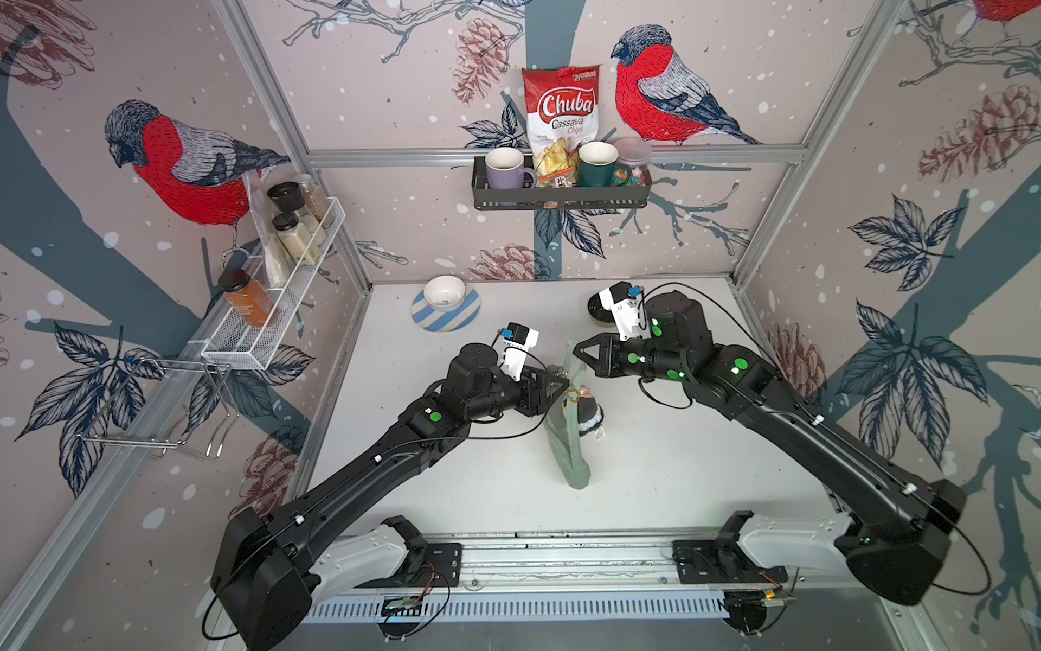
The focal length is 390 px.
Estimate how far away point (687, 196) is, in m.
1.096
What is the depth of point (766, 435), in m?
0.471
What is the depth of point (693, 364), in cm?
50.6
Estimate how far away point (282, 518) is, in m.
0.420
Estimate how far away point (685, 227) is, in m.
1.171
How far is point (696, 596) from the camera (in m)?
0.717
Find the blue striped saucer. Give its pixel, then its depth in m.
(430, 319), 1.133 m
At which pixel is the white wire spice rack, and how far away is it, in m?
(297, 248), 0.786 m
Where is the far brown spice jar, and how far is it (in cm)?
(320, 206), 87.4 cm
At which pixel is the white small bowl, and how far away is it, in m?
(445, 293), 1.162 m
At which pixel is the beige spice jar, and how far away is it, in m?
(296, 239), 0.774 m
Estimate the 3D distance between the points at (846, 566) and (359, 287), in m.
1.269
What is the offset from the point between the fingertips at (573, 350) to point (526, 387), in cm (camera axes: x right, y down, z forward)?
-8.2, 5.5, -4.6
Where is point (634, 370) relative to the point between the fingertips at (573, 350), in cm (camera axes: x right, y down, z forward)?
7.9, 2.1, -9.8
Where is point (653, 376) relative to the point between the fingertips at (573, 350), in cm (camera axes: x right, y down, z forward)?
10.2, 2.7, -11.2
